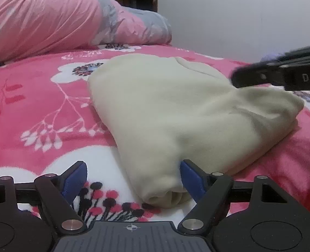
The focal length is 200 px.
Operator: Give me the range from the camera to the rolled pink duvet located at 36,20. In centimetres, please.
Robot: About 56.7 cm from the camera.
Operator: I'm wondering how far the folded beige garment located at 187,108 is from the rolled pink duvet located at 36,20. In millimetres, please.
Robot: That's roughly 689 mm.
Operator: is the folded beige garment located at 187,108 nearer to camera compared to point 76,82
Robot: Yep
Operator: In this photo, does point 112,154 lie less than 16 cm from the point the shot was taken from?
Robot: Nope
